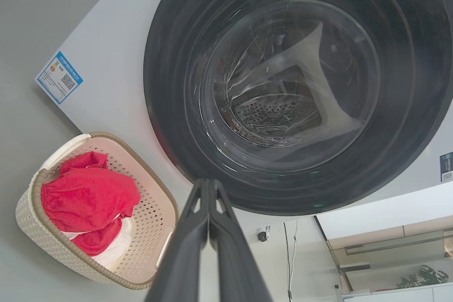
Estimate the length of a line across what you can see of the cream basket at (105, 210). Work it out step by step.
Physical span ≈ 22.7 cm
Edges: (66, 265), (142, 160)
Span in pixels = √((142 - 66)² + (265 - 160)²) = 130 px
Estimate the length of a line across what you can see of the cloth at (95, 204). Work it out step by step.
Physical span ≈ 16.0 cm
Edges: (60, 171), (120, 227)
Span in pixels = √((120 - 60)² + (227 - 171)²) = 82 px
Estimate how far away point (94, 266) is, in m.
0.31
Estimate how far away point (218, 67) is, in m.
0.36
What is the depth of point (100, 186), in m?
0.38
